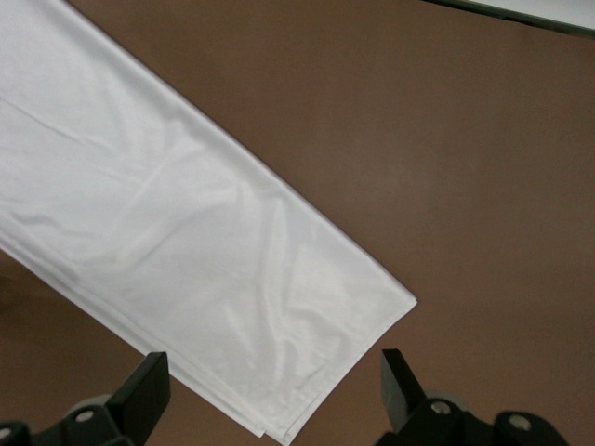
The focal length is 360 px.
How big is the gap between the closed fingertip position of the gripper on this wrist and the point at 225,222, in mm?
422

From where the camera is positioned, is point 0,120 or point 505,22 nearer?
point 0,120

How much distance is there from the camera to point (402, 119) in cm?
57.3

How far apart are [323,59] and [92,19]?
0.351 meters

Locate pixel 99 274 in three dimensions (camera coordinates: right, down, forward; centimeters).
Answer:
(-31.3, 7.9, 56.0)

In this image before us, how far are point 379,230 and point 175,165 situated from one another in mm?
340

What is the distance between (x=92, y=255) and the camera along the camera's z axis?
557 mm

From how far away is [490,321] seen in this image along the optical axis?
61.4cm

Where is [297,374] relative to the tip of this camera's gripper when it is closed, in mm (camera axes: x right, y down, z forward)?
(8, 191, 433)

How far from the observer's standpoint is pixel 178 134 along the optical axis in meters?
0.549

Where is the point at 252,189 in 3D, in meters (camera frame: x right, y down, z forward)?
(-0.074, -0.055, 0.564)

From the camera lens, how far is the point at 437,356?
614 millimetres

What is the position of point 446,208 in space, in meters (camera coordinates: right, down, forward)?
(0.242, -0.026, 0.591)

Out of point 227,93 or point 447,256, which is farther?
point 447,256

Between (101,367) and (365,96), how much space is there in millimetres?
606

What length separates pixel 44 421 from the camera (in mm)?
577

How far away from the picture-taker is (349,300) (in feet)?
1.937

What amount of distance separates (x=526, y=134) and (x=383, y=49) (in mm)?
274

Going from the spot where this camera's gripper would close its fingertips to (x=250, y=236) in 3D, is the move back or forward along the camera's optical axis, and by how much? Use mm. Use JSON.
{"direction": "forward", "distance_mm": 407}

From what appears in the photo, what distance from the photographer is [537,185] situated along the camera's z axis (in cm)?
59.6

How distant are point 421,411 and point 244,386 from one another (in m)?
0.547

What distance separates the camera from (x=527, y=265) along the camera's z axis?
1.996 feet

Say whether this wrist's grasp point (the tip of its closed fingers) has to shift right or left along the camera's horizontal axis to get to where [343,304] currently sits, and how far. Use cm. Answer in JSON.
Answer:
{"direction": "right", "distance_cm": 8.3}

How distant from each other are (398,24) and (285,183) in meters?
0.305
